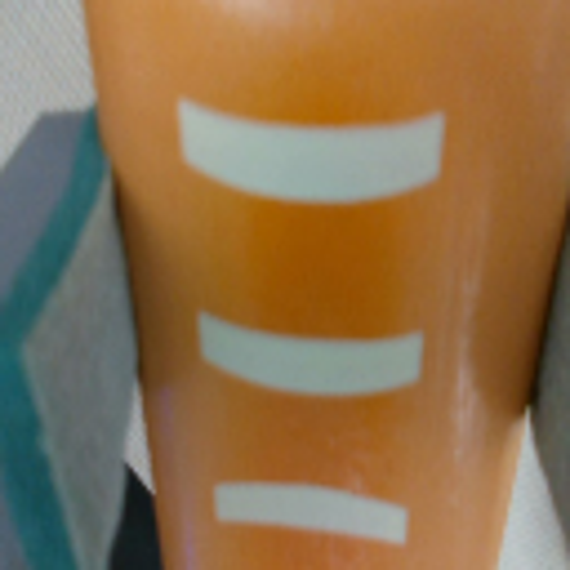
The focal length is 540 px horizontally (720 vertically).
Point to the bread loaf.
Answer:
[313, 291]

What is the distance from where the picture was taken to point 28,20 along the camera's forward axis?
0.401 feet
